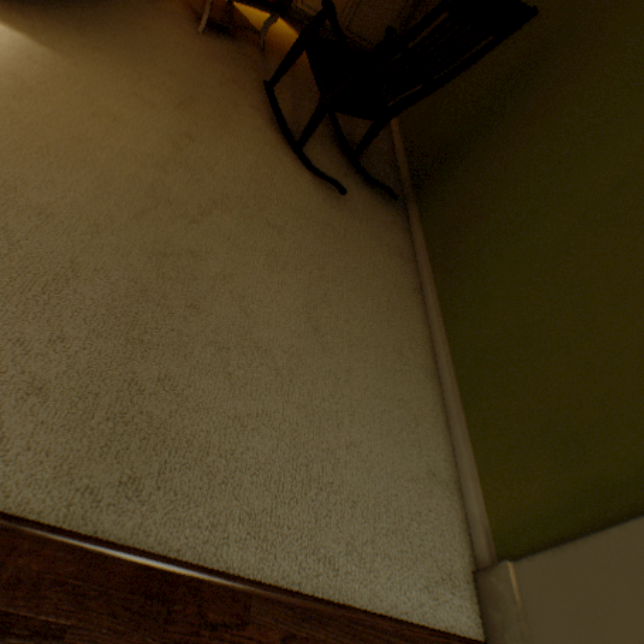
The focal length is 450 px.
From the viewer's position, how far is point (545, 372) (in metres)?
1.53

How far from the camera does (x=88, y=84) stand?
2.10 m

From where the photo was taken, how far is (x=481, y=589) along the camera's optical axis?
1.40 m

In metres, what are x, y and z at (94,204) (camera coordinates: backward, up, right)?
(-1.61, 0.44, -0.86)

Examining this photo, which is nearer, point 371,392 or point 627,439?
point 627,439

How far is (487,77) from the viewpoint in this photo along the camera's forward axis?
2679mm

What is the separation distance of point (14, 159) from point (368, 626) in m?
1.89

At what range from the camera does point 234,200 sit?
2.09 m

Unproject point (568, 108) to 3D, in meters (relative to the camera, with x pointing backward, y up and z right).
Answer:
(-1.93, 0.87, 0.98)

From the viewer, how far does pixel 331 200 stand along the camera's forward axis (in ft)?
8.42

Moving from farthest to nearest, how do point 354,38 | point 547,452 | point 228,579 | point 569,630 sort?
1. point 354,38
2. point 547,452
3. point 569,630
4. point 228,579

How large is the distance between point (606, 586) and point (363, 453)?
67 centimetres

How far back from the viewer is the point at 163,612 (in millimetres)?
961

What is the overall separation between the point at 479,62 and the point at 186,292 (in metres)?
2.44

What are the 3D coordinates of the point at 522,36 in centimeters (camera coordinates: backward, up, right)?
(-249, 152, 105)

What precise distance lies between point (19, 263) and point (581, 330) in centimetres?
173

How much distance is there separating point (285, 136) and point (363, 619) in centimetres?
245

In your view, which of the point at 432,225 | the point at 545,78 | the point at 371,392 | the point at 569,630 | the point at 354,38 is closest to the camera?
the point at 569,630

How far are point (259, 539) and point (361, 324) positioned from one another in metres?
1.02

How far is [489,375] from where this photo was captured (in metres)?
1.75

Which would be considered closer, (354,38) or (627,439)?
(627,439)

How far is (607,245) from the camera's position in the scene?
1.50 meters
